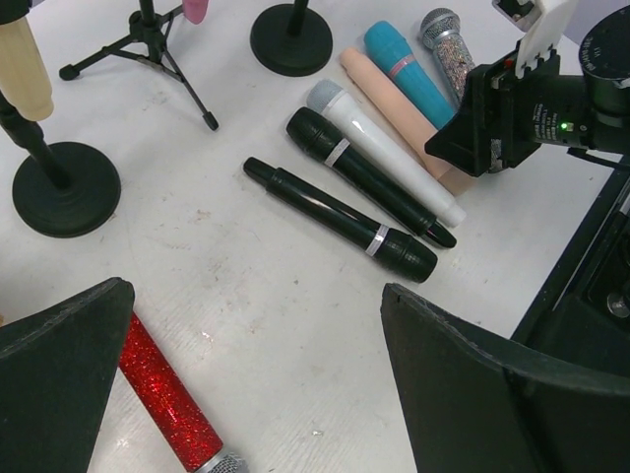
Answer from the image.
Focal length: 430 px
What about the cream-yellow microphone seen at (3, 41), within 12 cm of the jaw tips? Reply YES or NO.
NO
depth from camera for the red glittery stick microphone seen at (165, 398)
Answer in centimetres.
The camera is separated from the red glittery stick microphone seen at (165, 398) by 38.1 cm.
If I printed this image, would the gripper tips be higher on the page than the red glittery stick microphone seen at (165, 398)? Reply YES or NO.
YES.
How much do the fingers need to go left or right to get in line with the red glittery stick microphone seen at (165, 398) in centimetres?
Measured sideways from the fingers, the position of the red glittery stick microphone seen at (165, 398) is 8.9 cm to the left.
